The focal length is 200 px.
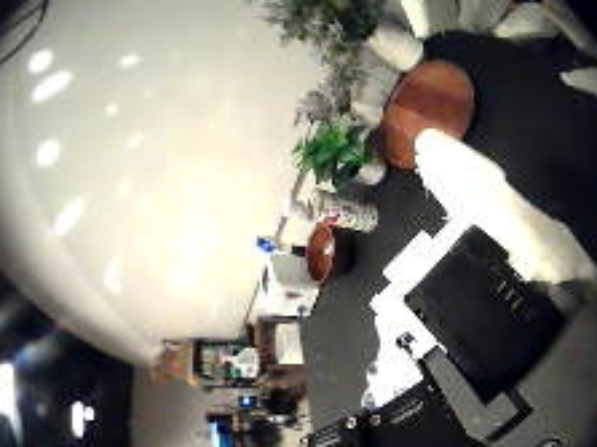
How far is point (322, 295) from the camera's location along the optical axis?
732 mm

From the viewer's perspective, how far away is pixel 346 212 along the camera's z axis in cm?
48.3

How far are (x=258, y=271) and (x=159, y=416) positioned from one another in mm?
6187

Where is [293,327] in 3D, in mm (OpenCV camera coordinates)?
(-34, 713, 1274)

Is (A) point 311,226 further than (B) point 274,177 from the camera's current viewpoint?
Yes

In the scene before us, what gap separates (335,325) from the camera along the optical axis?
602 mm

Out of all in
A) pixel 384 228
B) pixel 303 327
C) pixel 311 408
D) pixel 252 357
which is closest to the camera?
pixel 384 228

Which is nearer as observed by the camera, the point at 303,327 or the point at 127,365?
the point at 303,327

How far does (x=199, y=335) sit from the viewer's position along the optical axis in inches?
74.11

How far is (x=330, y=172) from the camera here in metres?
0.535

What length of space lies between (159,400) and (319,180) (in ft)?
22.589

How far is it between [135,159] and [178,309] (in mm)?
1286

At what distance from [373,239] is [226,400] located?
614.7 cm

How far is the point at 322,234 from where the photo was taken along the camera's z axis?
0.670m

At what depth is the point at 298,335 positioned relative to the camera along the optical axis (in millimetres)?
1225

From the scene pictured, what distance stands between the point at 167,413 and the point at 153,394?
2.267 feet

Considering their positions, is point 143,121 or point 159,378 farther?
point 159,378

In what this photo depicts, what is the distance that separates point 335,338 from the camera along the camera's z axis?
0.581 meters

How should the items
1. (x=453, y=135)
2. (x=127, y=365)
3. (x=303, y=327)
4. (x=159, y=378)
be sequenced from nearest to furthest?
(x=453, y=135)
(x=303, y=327)
(x=159, y=378)
(x=127, y=365)

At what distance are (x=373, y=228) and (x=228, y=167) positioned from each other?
53.0 centimetres

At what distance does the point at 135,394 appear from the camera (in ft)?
10.955

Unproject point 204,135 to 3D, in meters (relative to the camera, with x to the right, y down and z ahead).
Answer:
(-0.304, -0.301, 0.615)

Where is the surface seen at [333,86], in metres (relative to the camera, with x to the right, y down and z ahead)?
(0.087, -0.345, 0.460)
